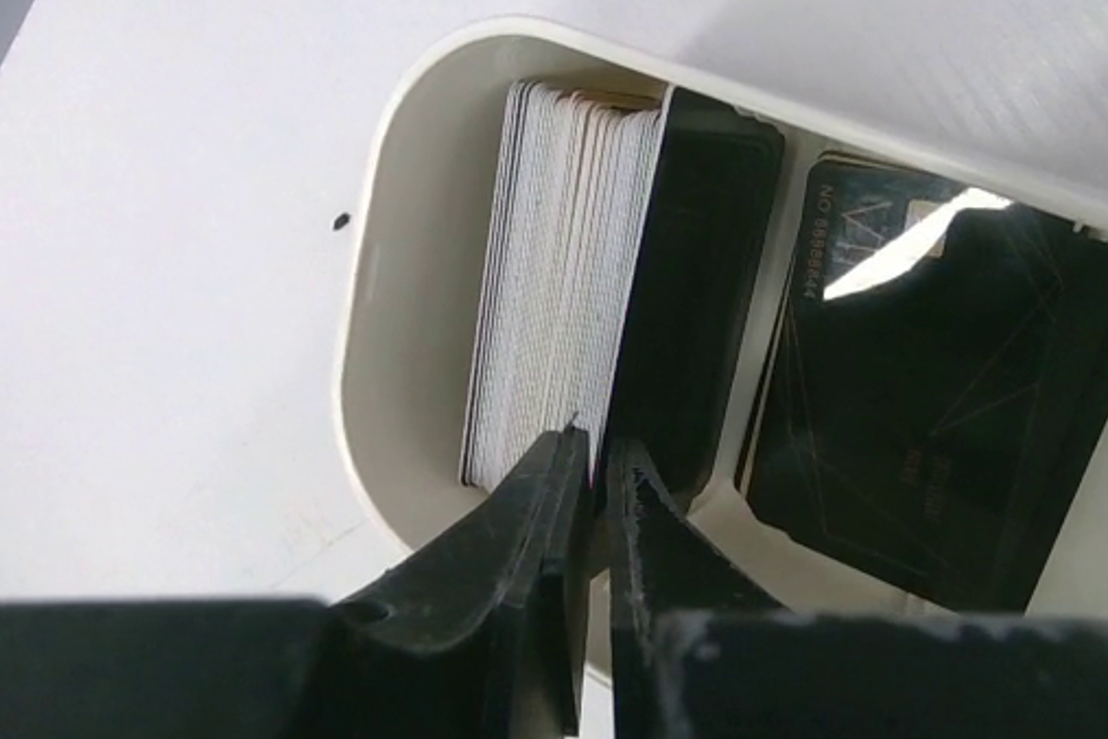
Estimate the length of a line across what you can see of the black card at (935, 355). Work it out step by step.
True size ≈ 7.6 cm
Edges: (853, 565), (999, 197)
Size in pixels = √((999 − 853)² + (565 − 197)²) = 396 px
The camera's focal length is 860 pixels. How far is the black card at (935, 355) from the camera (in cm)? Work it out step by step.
Distance from the camera = focal length × true size / size in pixels = 860 × 7.6 / 396 = 16.5 cm
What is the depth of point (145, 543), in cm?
35.7
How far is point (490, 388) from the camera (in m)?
0.15
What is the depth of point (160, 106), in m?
0.30
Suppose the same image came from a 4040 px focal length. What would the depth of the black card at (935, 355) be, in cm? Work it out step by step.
Distance from the camera = focal length × true size / size in pixels = 4040 × 7.6 / 396 = 77.5 cm
